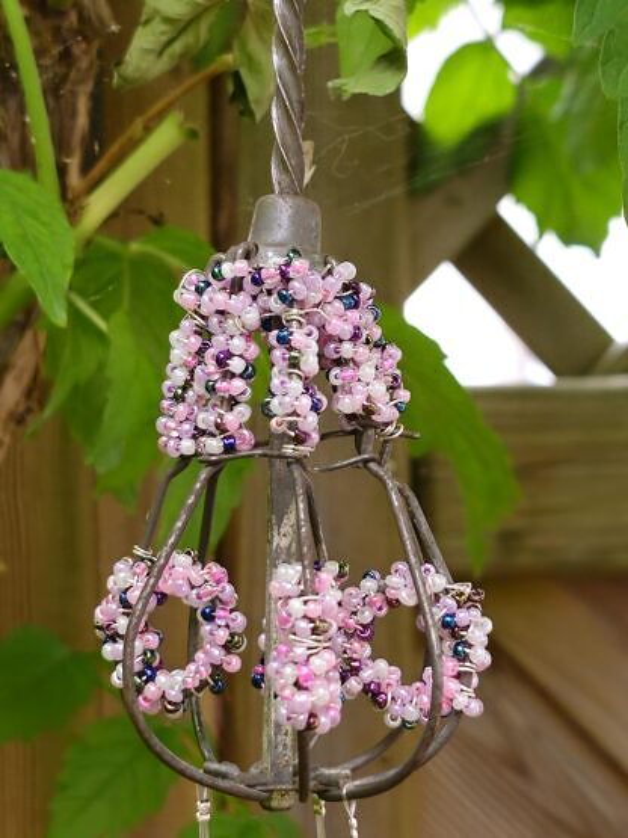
how far away is the beaded flower shape at column 296, row 355 from the camera in this shot
I need it in inches. No need to be exact. Just the number.
12
Does the wire frame at column 310, row 547 measure less than 1 inch from side to side?
nope
In this picture, how far from the camera is the plant stem at column 148, row 123 in inches? No need to be exact. Just the number.
17
Determine whether the beaded flower shape at column 296, row 355 is narrower than 0.7 inches.
nope
